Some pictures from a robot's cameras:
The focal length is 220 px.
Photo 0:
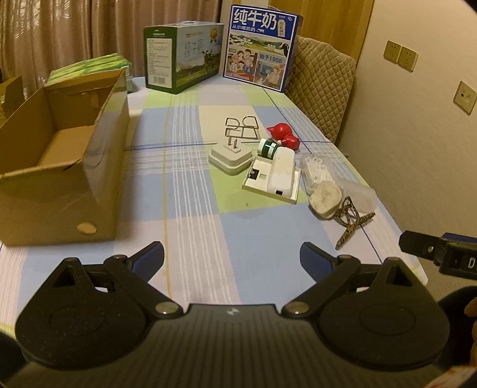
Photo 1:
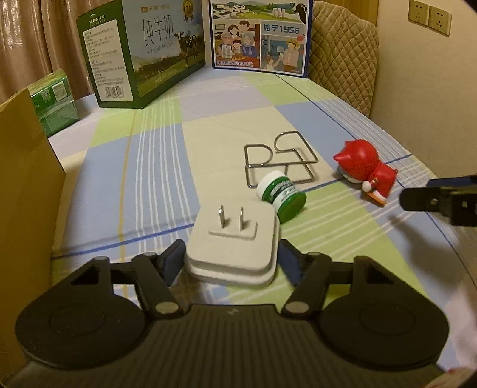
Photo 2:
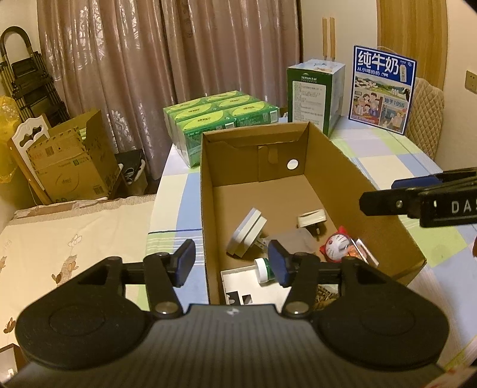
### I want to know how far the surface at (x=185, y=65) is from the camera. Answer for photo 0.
approximately 0.567 meters

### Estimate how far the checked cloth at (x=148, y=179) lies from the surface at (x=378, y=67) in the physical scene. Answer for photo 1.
approximately 0.906 meters

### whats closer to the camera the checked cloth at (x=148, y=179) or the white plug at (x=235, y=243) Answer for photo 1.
the white plug

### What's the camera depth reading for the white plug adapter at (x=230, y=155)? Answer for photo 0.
approximately 0.374 meters

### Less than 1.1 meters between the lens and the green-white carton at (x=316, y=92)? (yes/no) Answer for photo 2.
yes

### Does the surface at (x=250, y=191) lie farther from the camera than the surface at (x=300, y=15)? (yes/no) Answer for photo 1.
no

